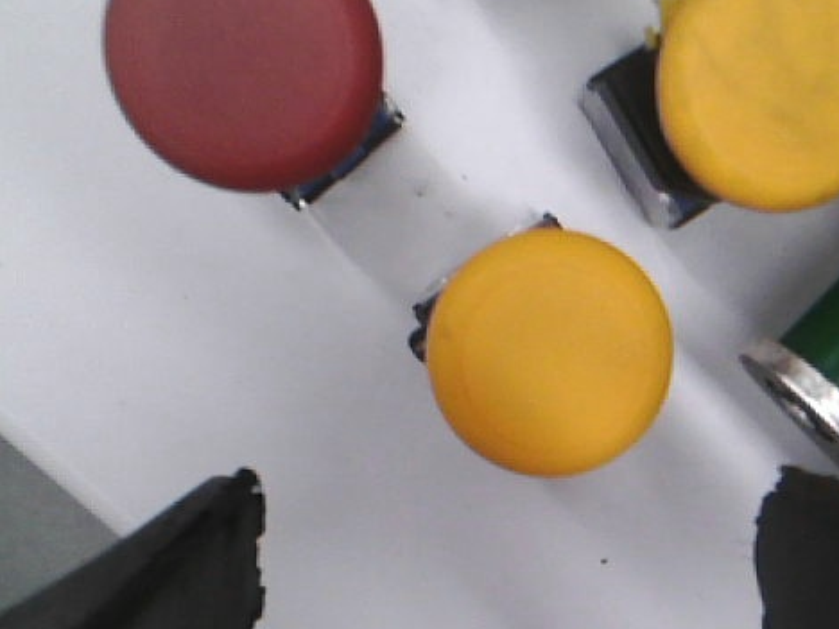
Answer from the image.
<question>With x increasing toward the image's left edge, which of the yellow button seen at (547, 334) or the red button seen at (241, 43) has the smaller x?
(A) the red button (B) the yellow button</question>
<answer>B</answer>
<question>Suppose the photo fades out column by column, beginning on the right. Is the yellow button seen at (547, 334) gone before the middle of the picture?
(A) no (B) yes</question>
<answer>B</answer>
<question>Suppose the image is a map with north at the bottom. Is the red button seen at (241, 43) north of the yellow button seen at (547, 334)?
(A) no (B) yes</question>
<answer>A</answer>
